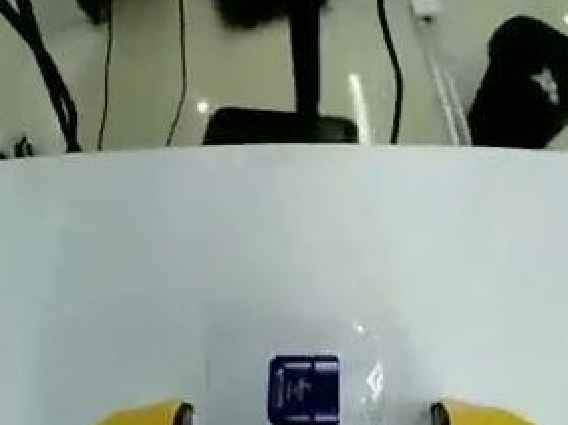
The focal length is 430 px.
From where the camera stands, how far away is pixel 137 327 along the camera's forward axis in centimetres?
13.5

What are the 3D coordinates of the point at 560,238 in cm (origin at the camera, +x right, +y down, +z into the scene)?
(10.4, 0.9, 13.7)

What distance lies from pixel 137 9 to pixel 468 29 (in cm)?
109.9

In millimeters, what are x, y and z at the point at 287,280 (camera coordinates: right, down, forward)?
(1, 22, 139)

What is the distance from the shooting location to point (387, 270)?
137mm

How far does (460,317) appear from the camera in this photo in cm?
12.9

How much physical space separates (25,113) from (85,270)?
133.1 cm

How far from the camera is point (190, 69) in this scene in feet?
3.846

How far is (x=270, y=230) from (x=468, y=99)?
3.637ft

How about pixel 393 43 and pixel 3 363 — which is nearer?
pixel 3 363

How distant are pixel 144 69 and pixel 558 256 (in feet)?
4.107

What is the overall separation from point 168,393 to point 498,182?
0.460 ft

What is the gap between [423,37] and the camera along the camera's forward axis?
1170mm

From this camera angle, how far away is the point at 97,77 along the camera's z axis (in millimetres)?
1193

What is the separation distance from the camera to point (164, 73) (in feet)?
3.831

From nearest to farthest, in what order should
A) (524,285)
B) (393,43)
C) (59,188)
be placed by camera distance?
(524,285)
(59,188)
(393,43)

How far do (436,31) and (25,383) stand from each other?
1348 mm

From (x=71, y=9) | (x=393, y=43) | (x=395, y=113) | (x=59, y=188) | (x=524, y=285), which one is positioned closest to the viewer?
(x=524, y=285)

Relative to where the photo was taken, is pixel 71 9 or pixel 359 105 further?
pixel 71 9

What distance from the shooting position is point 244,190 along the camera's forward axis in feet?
0.501

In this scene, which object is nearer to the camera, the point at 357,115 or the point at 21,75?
the point at 357,115

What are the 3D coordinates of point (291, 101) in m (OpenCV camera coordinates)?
(0.017, -0.294, 1.107)

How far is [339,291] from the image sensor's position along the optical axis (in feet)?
0.446
